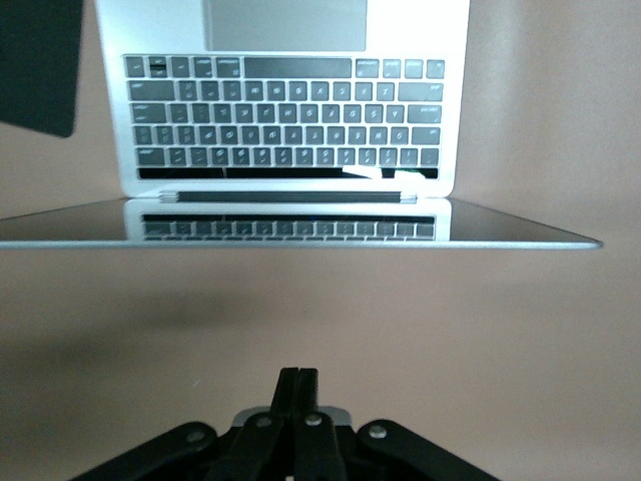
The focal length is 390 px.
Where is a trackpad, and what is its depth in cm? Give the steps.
Location: (238, 25)
Edges: (205, 26), (366, 26)
Apparent span = 366 − 205 = 161 px
Physical span ≈ 13.2 cm
Distance = focal length × physical span ÷ apparent span = 390 × 13.2 ÷ 161 = 32.0 cm
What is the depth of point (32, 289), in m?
0.377
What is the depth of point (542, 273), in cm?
38.5
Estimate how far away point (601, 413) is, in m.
0.430
